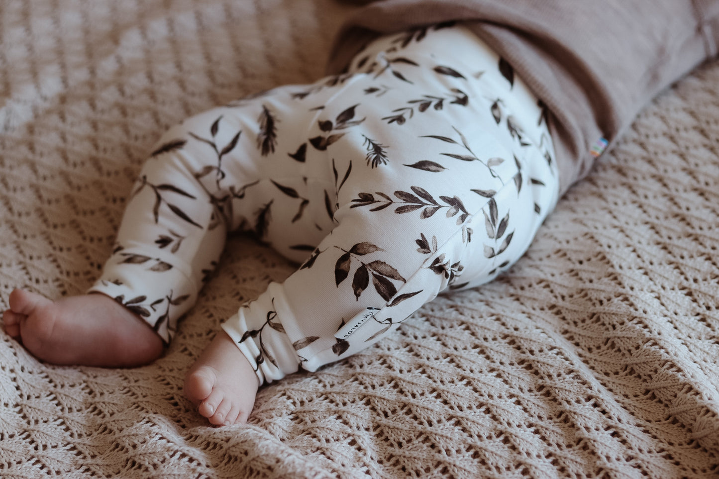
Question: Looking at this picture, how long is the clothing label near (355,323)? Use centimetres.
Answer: approximately 3.3 cm

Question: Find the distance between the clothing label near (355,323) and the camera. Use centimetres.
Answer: approximately 54.1 cm

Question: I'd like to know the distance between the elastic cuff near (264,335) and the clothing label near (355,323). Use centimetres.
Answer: approximately 6.0 cm

